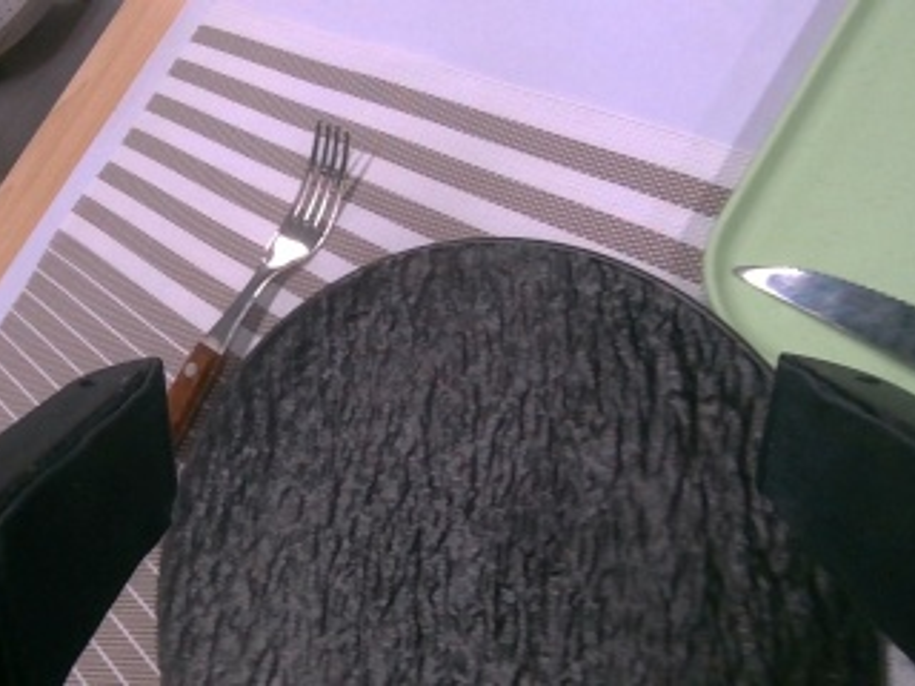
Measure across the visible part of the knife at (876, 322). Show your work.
Physical size: about 1.4 cm
Endpoints: (868, 342), (888, 298)
Apparent size = sqrt((888 - 868)^2 + (342 - 298)^2) = 48 px
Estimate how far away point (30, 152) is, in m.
0.40
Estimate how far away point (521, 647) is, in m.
0.17
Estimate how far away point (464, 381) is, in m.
0.20
